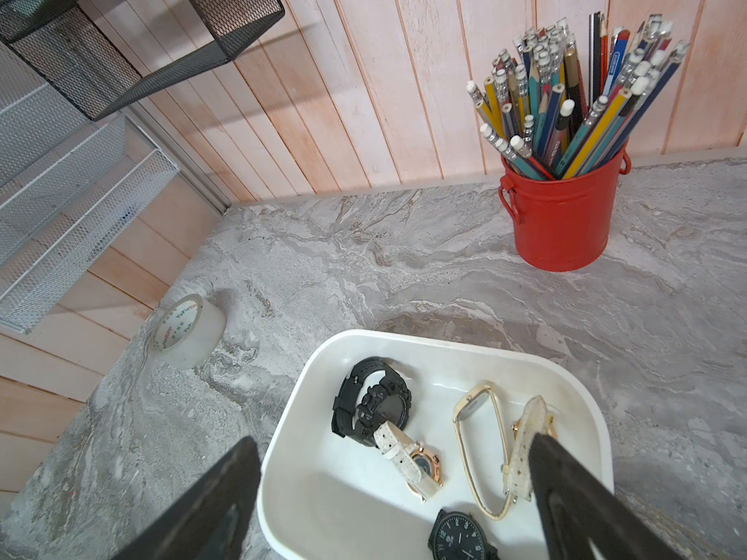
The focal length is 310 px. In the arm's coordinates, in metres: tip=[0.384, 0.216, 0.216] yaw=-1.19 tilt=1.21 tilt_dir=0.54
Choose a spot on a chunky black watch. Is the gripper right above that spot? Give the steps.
Chunky black watch: pixel (384, 405)
Spot straight below the gripper: (499, 520)
Error right in the picture ≈ -0.080 m
Error up in the picture ≈ 0.076 m
Picture right, in the arm's axes = (cos(yaw), sin(yaw)) = (cos(-1.19), sin(-1.19)) = (0.372, -0.928)
Picture up, in the arm's axes = (-sin(yaw), cos(yaw)) = (0.928, 0.372)
Move = error right × picture right + error up × picture up = -0.080 × (0.372, -0.928) + 0.076 × (0.928, 0.372) = (0.041, 0.103) m
Goal = tip + move = (0.384, 0.216) + (0.041, 0.103) = (0.425, 0.319) m
Distance to move = √(0.041² + 0.103²) = 0.111 m
Lined up (within 0.02 m)? 0.111 ≥ 0.02, so no
